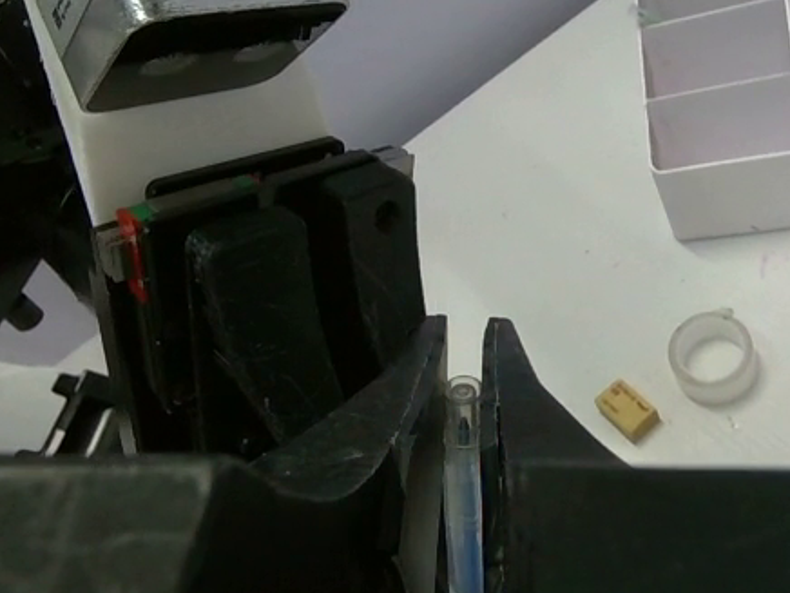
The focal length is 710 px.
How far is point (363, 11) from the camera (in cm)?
67.1
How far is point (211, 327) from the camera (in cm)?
14.3
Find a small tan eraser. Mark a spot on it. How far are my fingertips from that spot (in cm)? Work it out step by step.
Where the fingertips would meet: pixel (465, 337), depth ≈ 14.9 cm
Small tan eraser: pixel (629, 412), depth ≈ 41.7 cm
Forward = object depth - fingertip depth = 41.7 - 14.9 = 26.8 cm
Right of the fingertips ≈ 8.5 cm
Down from the fingertips ≈ 7.9 cm
Straight-line distance = √(forward² + right² + down²) = √(26.8² + 8.5² + 7.9²) = 29.2 cm
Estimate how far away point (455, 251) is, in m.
0.580
